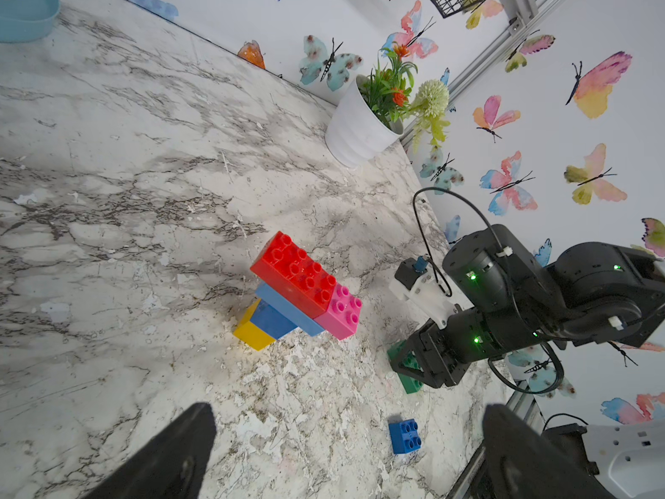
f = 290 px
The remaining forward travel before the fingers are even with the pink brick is 4.9 inches.
